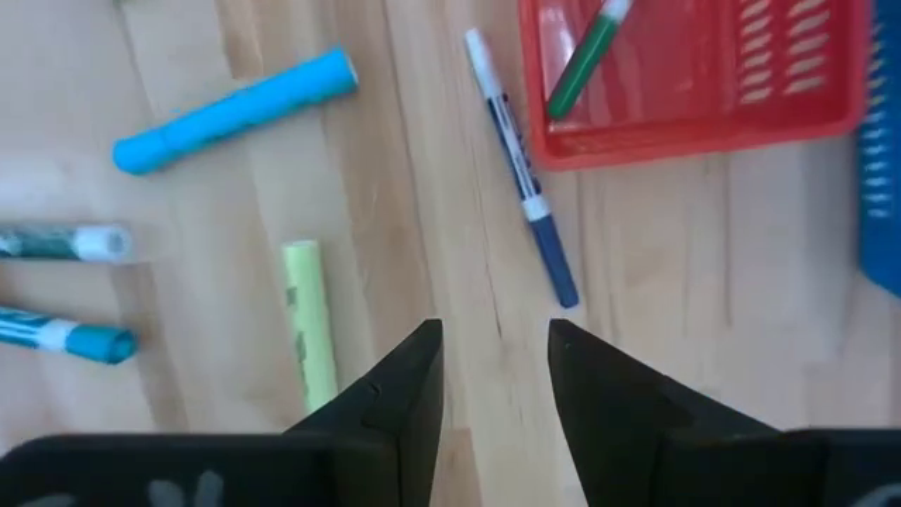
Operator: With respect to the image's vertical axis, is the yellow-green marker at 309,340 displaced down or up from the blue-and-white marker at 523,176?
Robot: down
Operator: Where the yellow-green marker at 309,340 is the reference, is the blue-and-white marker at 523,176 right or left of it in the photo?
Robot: right
